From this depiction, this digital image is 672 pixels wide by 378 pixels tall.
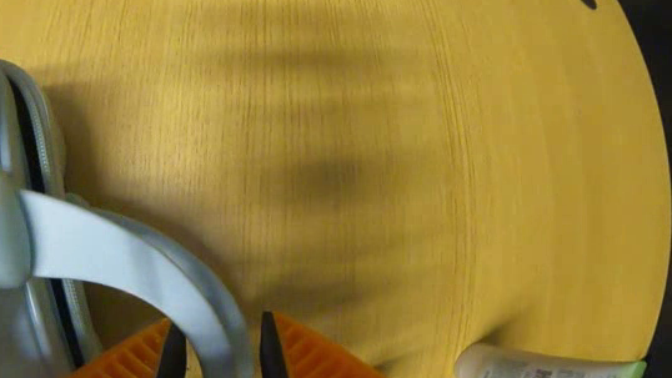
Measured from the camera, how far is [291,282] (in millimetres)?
223

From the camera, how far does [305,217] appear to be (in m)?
0.231

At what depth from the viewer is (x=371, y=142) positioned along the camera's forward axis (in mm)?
254

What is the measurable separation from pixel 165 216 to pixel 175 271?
98mm

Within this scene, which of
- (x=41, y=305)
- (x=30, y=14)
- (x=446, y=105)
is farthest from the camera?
(x=446, y=105)

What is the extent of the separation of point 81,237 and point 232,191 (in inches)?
4.95

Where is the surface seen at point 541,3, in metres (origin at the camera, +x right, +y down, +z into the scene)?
(0.254, -0.225, 0.370)

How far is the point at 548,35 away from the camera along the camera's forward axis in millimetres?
361

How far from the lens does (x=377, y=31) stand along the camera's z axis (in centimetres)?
26.8

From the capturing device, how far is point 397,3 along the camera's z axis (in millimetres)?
280

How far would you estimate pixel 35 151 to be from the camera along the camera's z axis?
10.8 cm

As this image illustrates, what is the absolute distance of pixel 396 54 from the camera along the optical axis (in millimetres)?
271

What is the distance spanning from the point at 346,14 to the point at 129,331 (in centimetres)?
26.9

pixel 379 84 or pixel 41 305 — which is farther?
pixel 379 84

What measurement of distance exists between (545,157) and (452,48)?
137 millimetres

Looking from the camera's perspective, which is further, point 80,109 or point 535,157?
point 535,157

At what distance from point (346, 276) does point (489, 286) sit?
0.124 m

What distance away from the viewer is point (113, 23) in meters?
0.196

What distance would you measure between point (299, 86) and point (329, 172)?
63 millimetres

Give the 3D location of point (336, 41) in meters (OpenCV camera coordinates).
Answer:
(0.005, -0.111, 0.253)

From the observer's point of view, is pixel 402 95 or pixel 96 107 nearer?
pixel 96 107

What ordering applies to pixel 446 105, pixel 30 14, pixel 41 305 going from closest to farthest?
pixel 41 305, pixel 30 14, pixel 446 105

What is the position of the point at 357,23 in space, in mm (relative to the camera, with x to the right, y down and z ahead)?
(21, -131, 262)
